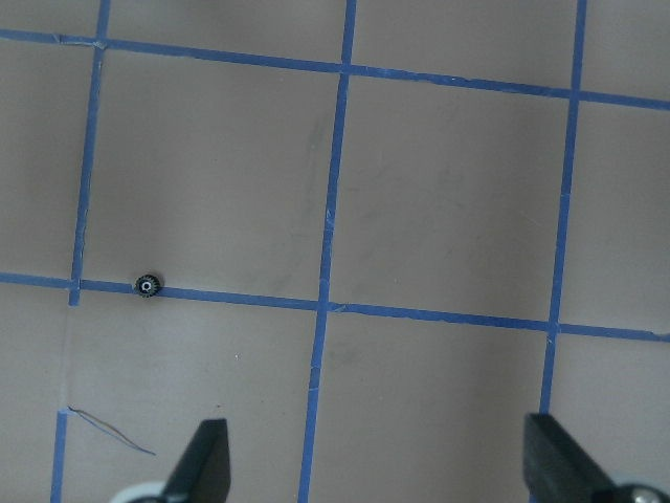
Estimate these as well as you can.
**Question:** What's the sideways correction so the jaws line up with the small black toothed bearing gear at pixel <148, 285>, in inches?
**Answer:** Left by 7.8in.

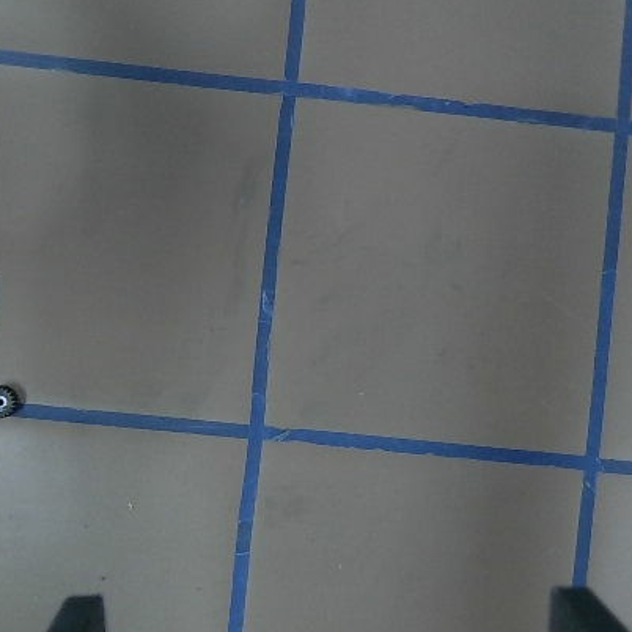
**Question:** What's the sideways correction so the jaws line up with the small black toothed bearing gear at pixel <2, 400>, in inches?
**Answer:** Left by 7.6in.

